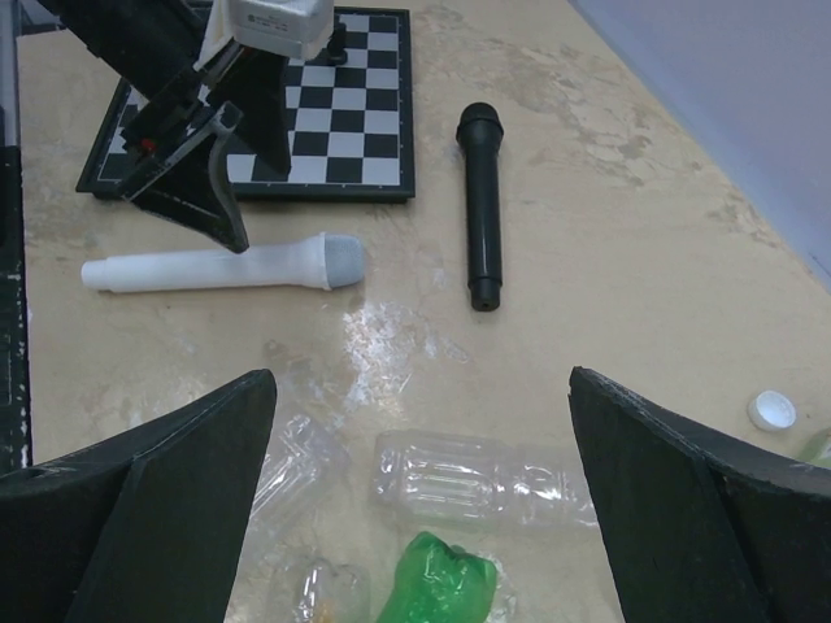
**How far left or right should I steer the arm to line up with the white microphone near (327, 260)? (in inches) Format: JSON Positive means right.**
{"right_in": -3.1}

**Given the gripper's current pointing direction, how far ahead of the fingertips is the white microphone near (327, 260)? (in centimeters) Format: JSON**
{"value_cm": 22.2}

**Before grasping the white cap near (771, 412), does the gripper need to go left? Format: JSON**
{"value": false}

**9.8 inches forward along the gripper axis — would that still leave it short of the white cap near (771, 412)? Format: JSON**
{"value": false}

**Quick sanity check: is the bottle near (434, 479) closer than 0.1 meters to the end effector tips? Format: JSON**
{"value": false}

